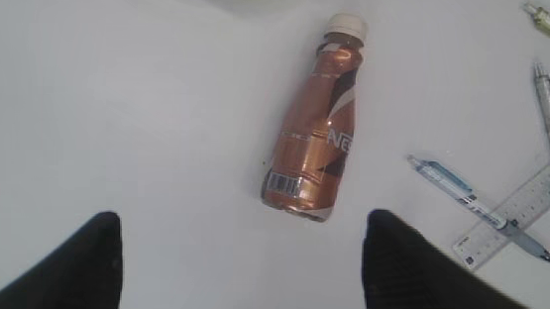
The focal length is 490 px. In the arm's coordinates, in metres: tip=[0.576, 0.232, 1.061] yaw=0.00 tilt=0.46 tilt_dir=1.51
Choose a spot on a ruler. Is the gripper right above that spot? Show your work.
Ruler: at (528, 202)
Spot straight below the gripper: (225, 187)
Error right in the image ≈ 0.255 m
Error up in the image ≈ -0.009 m
Image right, in the arm's axes = (cos(yaw), sin(yaw)) = (cos(0.00), sin(0.00)) = (1.000, 0.000)
Image up, in the arm's axes = (-sin(yaw), cos(yaw)) = (0.000, 1.000)
Move = error right × image right + error up × image up = 0.255 × (1.000, 0.000) + (-0.009) × (0.000, 1.000) = (0.255, -0.009) m
Target = tip + move = (0.576, 0.232) + (0.255, -0.009) = (0.831, 0.223) m
Distance to move = √(0.255² + (-0.009)²) = 0.255 m
Lined up (within 0.02 m)? 0.255 ≥ 0.02, so no
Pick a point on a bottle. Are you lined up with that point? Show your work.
Bottle: at (302, 180)
Spot straight below the gripper: (225, 187)
Error right in the image ≈ 0.056 m
Error up in the image ≈ 0.008 m
Image right, in the arm's axes = (cos(yaw), sin(yaw)) = (cos(0.00), sin(0.00)) = (1.000, 0.000)
Image up, in the arm's axes = (-sin(yaw), cos(yaw)) = (0.000, 1.000)
Move = error right × image right + error up × image up = 0.056 × (1.000, 0.000) + 0.008 × (0.000, 1.000) = (0.056, 0.008) m
Target = tip + move = (0.576, 0.232) + (0.056, 0.008) = (0.632, 0.240) m
Distance to move = √(0.056² + 0.008²) = 0.057 m
Lined up (within 0.02 m)? 0.057 ≥ 0.02, so no
